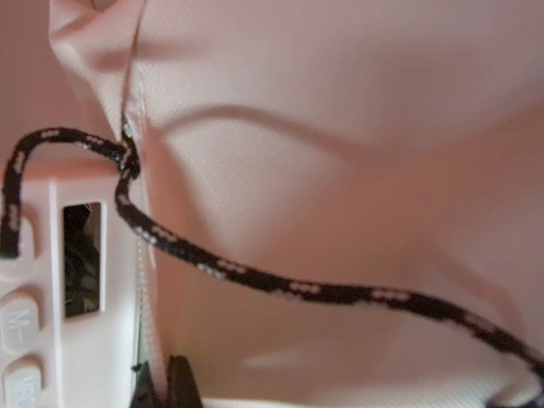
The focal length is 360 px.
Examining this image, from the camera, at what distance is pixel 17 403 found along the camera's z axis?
0.295 feet

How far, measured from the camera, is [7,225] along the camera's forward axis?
2.87 inches

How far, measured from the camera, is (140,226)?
88 mm

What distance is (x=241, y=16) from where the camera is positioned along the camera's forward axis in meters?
0.09

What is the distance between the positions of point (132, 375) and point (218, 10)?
0.344 ft

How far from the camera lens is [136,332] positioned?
109mm

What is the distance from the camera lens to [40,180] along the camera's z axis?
0.248 feet

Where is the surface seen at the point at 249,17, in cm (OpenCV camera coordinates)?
(-0.6, -4.2, 8.6)

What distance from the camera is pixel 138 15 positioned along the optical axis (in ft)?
0.28

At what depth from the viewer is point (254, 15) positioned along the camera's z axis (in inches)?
3.37

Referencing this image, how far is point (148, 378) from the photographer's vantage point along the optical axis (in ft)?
0.27

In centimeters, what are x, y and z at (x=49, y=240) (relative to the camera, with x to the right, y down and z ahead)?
(-5.6, 0.9, 8.2)

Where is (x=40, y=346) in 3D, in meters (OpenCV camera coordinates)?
(-0.063, 0.038, 0.090)
